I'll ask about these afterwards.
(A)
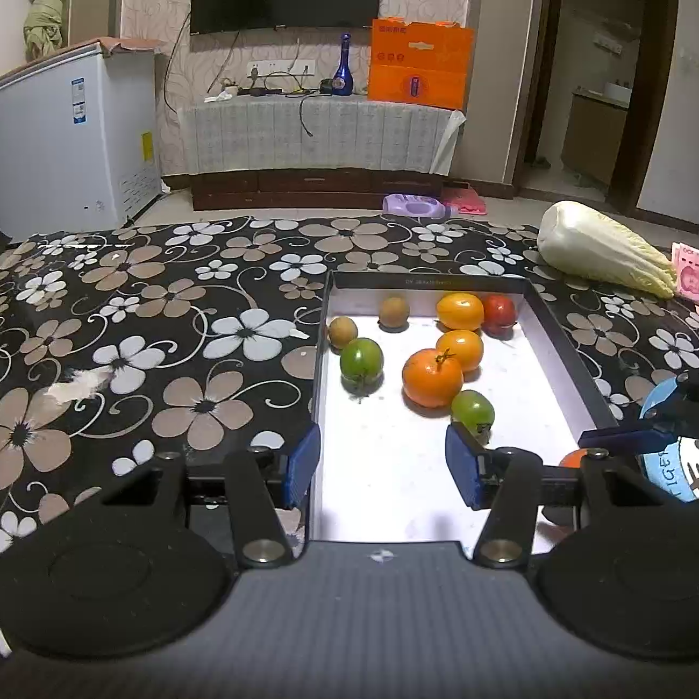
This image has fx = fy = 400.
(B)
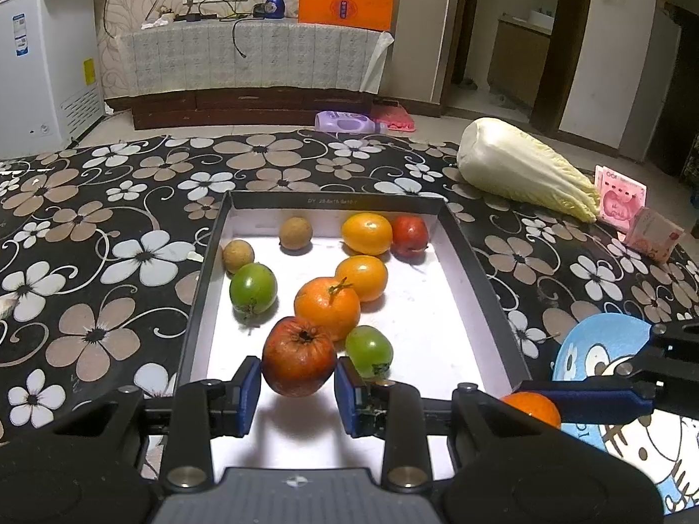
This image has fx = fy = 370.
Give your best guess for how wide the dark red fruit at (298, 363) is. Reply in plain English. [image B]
The dark red fruit at (298, 363) measures 3.0 centimeters across.
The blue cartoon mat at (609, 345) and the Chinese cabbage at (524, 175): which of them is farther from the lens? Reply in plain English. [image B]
For the blue cartoon mat at (609, 345) versus the Chinese cabbage at (524, 175), the deeper object is the Chinese cabbage.
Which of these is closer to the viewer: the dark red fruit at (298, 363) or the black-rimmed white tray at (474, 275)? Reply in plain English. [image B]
Of the black-rimmed white tray at (474, 275) and the dark red fruit at (298, 363), the one nearer the lens is the dark red fruit.
